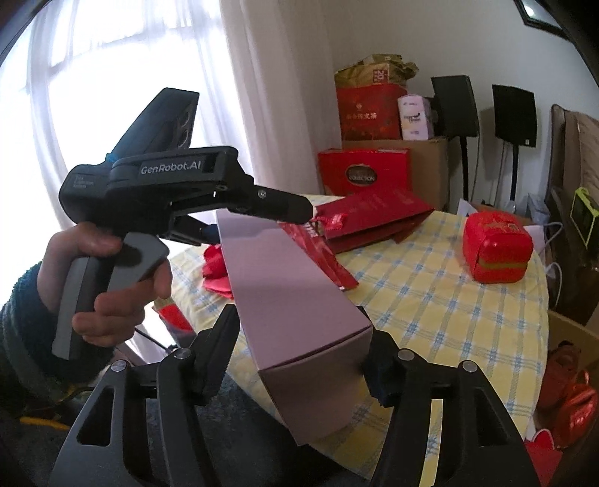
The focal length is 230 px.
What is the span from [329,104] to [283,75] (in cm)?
23.1

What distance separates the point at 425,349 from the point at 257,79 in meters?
0.674

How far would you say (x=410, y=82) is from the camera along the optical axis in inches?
29.02

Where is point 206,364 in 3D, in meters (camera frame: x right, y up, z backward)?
(-0.032, -0.042, -0.071)

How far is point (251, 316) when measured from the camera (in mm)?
87

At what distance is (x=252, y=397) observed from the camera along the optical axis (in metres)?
0.160

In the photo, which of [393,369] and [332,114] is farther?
[332,114]

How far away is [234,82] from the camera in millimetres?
464

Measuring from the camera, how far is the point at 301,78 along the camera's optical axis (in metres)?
0.578

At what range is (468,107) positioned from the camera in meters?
0.478

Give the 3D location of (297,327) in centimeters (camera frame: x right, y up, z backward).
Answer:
(0.1, -2.9, -7.9)

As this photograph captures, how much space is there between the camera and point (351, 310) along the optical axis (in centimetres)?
8.3

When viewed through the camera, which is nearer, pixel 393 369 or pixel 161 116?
pixel 393 369

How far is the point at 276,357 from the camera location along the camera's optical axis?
0.068 meters

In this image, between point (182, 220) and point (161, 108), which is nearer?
point (161, 108)

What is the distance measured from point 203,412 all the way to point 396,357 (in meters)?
0.198

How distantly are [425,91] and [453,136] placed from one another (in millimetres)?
308

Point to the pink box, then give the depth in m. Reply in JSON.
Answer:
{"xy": [285, 292], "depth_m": 0.098}
